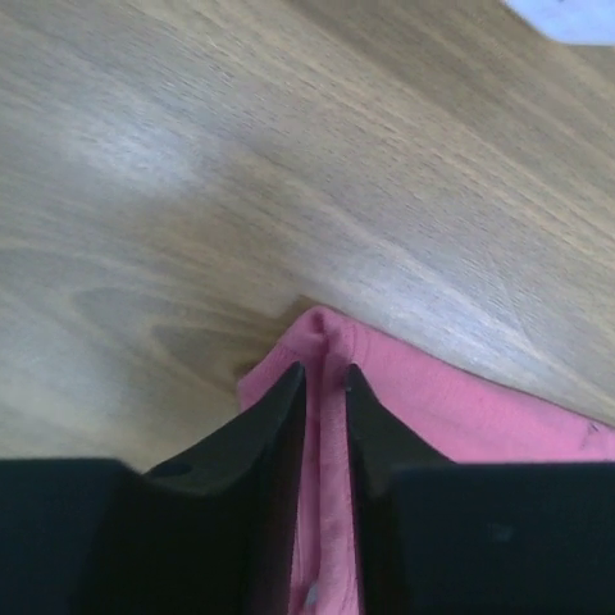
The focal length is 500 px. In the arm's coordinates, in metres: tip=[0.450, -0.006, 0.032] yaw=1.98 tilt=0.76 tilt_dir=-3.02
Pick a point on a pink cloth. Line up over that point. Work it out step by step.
Pink cloth: pixel (473, 419)
Going straight down, the gripper lands at: (317, 360)
Error right in the picture ≈ 0.057 m
Error up in the picture ≈ -0.027 m
Picture right, in the arm's axes = (cos(yaw), sin(yaw)) = (cos(1.98), sin(1.98)) = (-0.398, 0.917)
Picture up, in the arm's axes = (-sin(yaw), cos(yaw)) = (-0.917, -0.398)
Move = error right · picture right + error up · picture up = 0.057 · (-0.398, 0.917) + (-0.027) · (-0.917, -0.398) = (0.002, 0.063) m
New position = tip + move = (0.450, -0.006) + (0.002, 0.063) = (0.452, 0.057) m
Length of the move = √(0.002² + 0.063²) = 0.063 m
Already lined up (within 0.02 m)? 0.063 ≥ 0.02, so no
